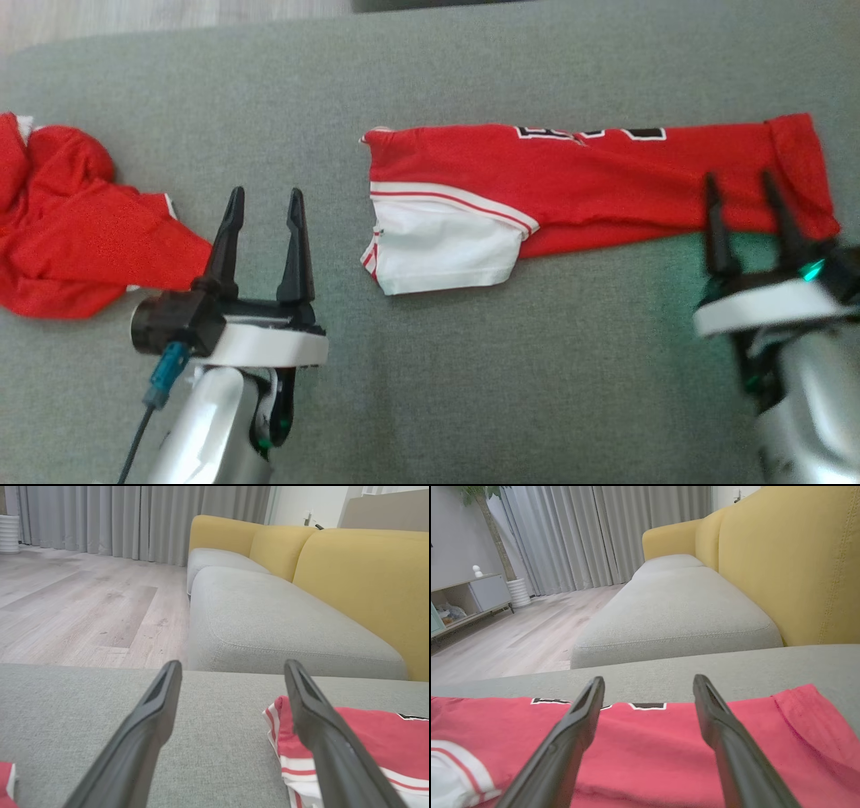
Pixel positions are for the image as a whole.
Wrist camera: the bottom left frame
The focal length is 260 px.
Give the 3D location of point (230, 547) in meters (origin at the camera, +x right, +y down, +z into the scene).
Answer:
(0.168, -1.041, 2.685)

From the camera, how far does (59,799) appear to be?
0.576 feet

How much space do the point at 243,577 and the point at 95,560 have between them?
2387 mm

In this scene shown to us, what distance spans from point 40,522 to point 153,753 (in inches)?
156.75

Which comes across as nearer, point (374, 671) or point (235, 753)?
point (235, 753)

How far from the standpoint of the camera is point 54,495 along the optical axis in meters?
3.026

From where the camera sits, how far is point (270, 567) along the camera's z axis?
6.356ft

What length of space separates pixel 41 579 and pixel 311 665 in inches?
83.63

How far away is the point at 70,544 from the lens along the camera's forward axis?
3.256 meters

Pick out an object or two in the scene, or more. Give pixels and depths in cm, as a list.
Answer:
- yellow upholstered backrest (421, 594): 68.0 cm
- folded jersey (421, 752): 21.5 cm
- grey cushion (67, 704): 26.9 cm

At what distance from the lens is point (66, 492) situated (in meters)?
3.026

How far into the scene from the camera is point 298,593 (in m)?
1.107

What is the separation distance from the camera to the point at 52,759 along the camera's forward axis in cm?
20.5

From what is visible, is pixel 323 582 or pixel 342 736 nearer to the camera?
pixel 342 736

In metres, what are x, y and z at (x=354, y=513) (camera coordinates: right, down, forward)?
(0.861, -0.821, 1.509)

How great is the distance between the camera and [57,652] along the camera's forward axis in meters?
1.074

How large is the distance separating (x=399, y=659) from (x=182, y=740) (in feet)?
2.208

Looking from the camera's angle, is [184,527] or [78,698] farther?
[184,527]
